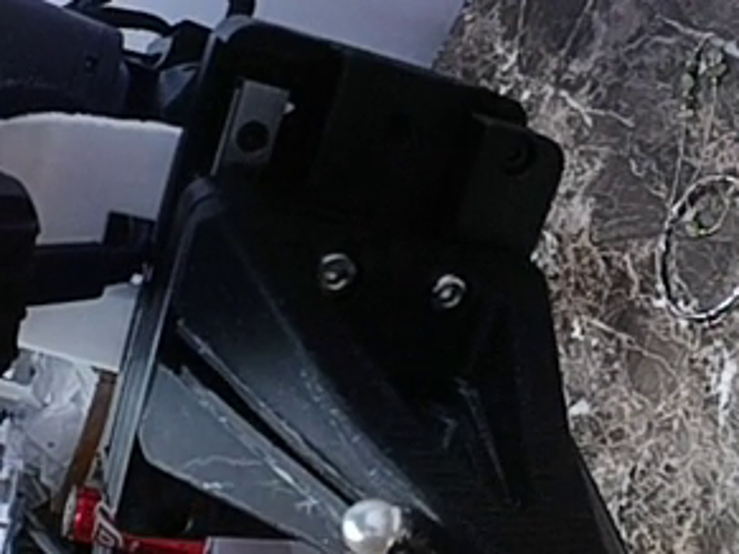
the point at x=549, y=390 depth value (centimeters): 13.5
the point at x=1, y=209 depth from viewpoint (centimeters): 12.2
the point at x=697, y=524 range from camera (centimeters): 31.7
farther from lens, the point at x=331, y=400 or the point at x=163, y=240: point at x=163, y=240
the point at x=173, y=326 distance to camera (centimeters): 14.3
